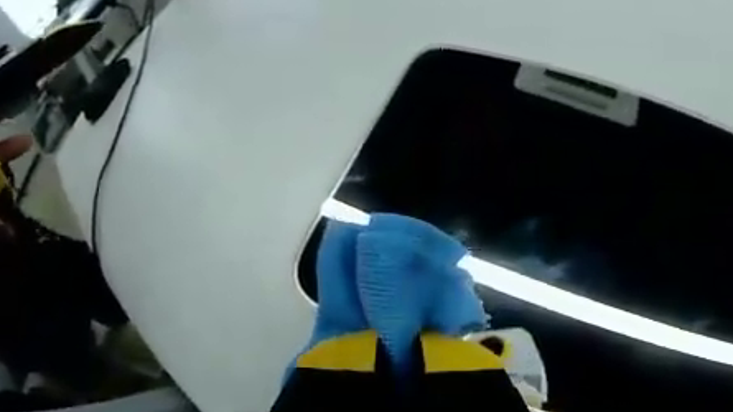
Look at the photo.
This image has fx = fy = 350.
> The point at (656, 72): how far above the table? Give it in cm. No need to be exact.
0 cm.
